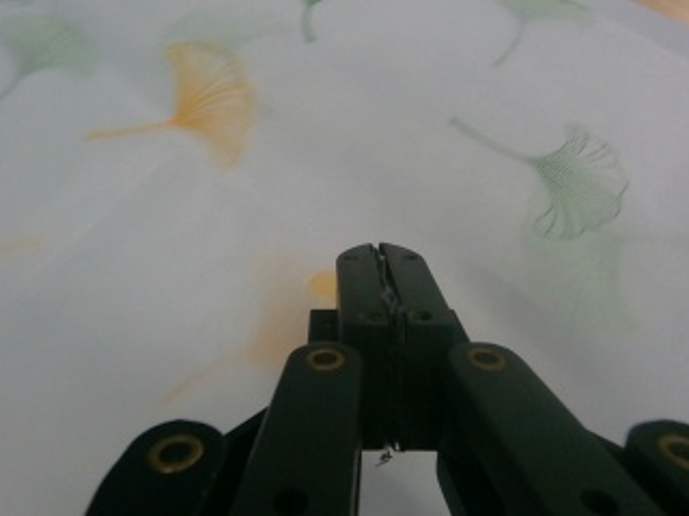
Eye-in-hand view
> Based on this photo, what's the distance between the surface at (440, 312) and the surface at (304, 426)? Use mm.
approx. 35 mm
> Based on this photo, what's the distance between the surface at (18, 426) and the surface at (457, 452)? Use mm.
approx. 130 mm
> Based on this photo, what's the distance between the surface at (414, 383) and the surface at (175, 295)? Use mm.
approx. 100 mm
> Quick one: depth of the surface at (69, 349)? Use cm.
approx. 14.4 cm
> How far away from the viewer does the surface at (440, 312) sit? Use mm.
approx. 83 mm
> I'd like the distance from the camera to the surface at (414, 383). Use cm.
approx. 7.9 cm
